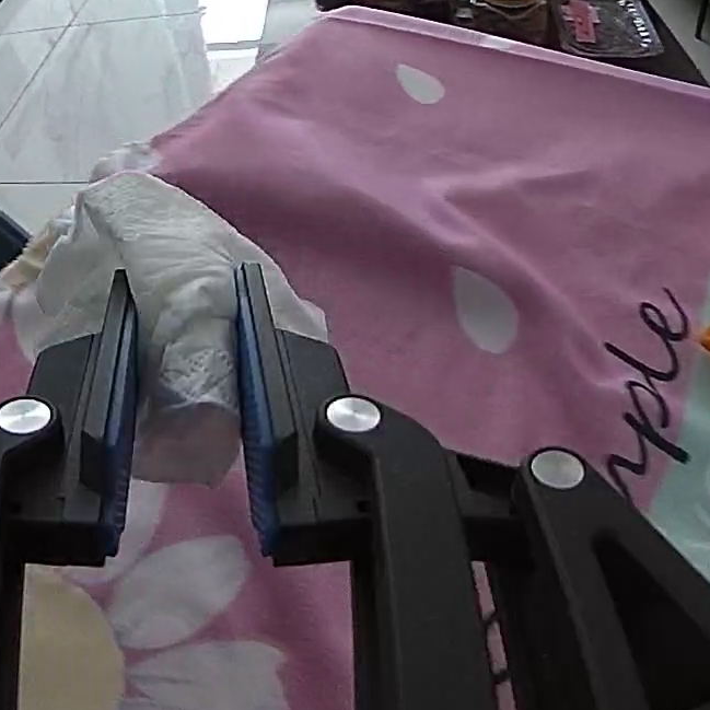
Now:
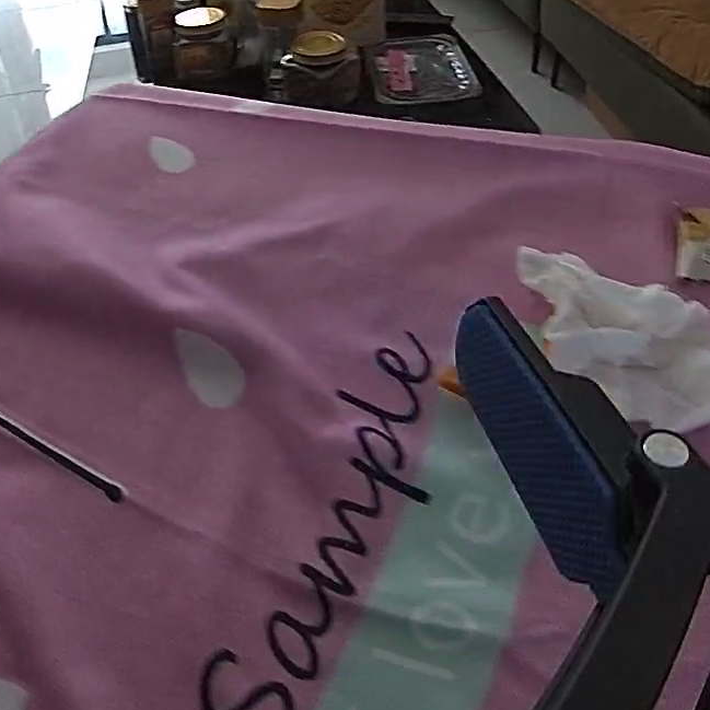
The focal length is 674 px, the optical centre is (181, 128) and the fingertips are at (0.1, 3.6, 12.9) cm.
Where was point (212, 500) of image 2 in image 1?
[488, 448]
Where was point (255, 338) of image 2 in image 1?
[529, 281]
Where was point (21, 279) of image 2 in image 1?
[278, 203]
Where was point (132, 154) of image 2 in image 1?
[380, 81]
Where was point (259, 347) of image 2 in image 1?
[534, 291]
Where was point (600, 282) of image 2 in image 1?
out of view
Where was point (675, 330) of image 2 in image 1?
out of view
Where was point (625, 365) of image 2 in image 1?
out of view
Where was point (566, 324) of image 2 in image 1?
out of view
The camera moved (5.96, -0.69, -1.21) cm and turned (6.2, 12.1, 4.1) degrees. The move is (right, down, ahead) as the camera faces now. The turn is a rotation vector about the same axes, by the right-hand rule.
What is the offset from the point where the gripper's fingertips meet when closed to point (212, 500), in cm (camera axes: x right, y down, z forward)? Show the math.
Same point in image 1: (488, 448)
Lens distortion: too large to triangulate
Estimated depth ≈ 20.8 cm
Right of the camera ≈ 1.1 cm
Down from the camera ≈ 12.9 cm
Offset = (right, down, depth) − fingertips = (1.1, 12.9, 20.8) − (0.1, 3.6, 12.9) = (1.0, 9.3, 7.9) cm
Would closing now pinch that exact spot? no
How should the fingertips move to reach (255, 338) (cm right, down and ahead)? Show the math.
Same point in image 1: (529, 281)
Lens distortion: too large to triangulate
Estimated depth ≈ 25.5 cm
Right of the camera ≈ 2.9 cm
Down from the camera ≈ 8.3 cm
Offset = (right, down, depth) − fingertips = (2.9, 8.3, 25.5) − (0.1, 3.6, 12.9) = (2.8, 4.7, 12.6) cm
Would closing now pinch that exact spot? no
